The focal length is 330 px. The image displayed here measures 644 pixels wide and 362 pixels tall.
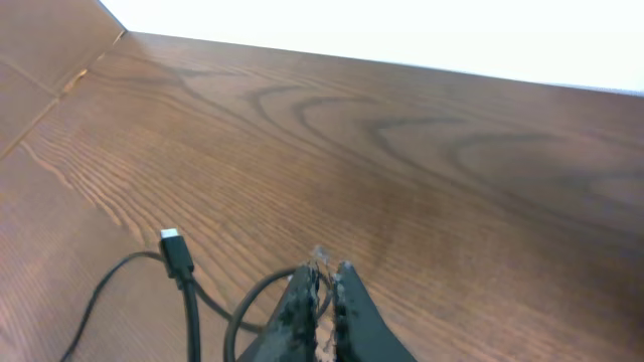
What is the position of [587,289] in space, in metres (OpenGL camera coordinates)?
(0.199, -0.082, -0.240)

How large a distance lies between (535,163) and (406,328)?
0.624 ft

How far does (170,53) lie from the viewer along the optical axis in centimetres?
64.5

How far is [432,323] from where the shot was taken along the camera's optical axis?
0.264 m

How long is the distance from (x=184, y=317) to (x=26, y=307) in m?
0.264

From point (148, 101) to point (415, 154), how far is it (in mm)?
487

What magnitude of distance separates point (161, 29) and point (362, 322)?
2.586 feet

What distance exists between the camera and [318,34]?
45.2 centimetres

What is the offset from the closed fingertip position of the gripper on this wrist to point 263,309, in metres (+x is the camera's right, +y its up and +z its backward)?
(-0.054, -0.092, -0.224)

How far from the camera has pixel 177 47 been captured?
2.123 feet

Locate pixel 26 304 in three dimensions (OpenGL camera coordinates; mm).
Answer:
(-393, -168, -435)

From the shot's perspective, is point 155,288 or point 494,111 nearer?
point 494,111

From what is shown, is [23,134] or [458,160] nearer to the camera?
[458,160]

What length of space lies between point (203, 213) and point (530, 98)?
15.33 inches

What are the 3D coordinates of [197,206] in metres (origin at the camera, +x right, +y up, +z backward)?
(-0.154, -0.035, -0.415)

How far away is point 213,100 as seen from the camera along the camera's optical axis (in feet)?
1.697

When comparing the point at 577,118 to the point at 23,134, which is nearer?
the point at 577,118

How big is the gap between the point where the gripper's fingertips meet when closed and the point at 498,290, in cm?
22.5

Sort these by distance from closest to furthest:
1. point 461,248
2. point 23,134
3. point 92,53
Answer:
point 461,248 → point 23,134 → point 92,53

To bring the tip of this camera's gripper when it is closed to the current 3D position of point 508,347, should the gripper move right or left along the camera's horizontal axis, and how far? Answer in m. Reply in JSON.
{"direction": "right", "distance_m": 0.141}

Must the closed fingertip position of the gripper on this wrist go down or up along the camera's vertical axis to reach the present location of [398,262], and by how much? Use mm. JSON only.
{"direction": "down", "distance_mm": 41}

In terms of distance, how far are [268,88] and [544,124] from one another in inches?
13.76

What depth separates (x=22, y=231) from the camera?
520 mm

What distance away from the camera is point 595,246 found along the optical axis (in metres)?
0.251

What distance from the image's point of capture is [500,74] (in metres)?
0.356

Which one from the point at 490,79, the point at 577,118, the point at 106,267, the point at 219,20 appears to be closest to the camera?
the point at 577,118

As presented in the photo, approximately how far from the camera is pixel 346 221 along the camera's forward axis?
33.5cm
